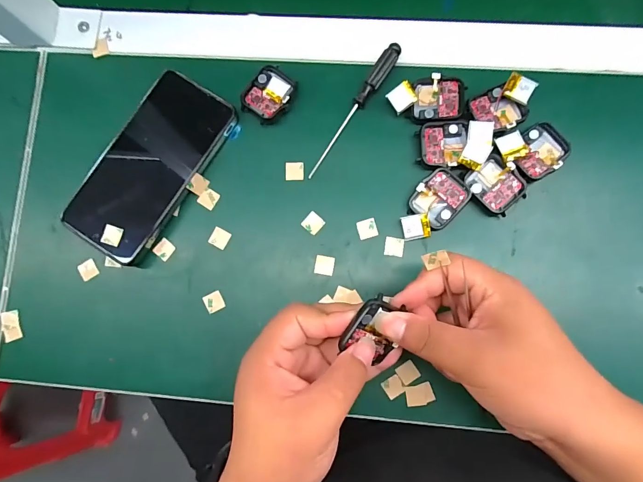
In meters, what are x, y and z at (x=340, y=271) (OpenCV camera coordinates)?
(0.016, 0.026, 0.309)

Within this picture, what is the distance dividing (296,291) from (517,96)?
23.9 centimetres

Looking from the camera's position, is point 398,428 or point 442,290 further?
point 398,428

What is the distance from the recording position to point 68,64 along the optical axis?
1.193 ft

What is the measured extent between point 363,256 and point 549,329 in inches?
5.68

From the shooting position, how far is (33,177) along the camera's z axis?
0.349m

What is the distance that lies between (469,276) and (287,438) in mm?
142

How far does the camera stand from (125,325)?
31.6 centimetres

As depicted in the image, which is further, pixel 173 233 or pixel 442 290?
pixel 173 233

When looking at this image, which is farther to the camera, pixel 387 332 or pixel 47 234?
pixel 47 234

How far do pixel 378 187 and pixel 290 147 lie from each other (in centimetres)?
8.5

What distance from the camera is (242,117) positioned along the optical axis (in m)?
0.334

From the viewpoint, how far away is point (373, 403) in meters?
0.289

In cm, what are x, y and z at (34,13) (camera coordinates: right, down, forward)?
(-24.8, -19.7, 34.1)

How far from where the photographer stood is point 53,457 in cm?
83.0

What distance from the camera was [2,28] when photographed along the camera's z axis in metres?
0.338

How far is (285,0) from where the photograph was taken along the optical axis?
575mm

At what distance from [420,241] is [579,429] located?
0.537 ft

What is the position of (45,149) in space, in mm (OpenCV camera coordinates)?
(-254, -83, 356)

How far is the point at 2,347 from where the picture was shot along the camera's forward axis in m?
0.327

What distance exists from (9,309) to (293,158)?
0.281m
